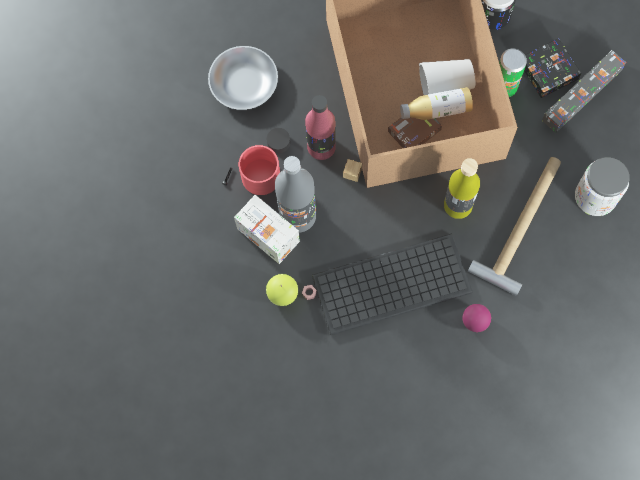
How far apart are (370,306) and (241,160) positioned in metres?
0.399

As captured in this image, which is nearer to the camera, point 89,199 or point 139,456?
point 139,456

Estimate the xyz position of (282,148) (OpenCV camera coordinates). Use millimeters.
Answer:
(-79, -192, 2420)

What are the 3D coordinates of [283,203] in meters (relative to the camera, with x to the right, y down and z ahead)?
(-0.071, -0.071, 2.232)

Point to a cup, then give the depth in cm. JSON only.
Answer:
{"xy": [446, 76], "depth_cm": 239.6}

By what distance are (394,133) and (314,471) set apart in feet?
2.350

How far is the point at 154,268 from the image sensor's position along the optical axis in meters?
2.373

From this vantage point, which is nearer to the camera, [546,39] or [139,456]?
[139,456]

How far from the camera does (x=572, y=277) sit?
7.712 feet

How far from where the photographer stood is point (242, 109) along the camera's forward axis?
2439 millimetres

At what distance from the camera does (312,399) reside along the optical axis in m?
2.288

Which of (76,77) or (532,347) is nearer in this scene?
(532,347)

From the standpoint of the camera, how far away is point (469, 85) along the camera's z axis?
7.926 feet

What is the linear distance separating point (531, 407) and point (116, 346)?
2.748ft

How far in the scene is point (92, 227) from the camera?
2.402 m

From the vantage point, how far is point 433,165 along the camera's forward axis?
2.372 meters

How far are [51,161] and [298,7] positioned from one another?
2.080ft

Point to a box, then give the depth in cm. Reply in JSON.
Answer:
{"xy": [583, 91], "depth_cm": 242.6}

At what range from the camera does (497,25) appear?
2493 millimetres
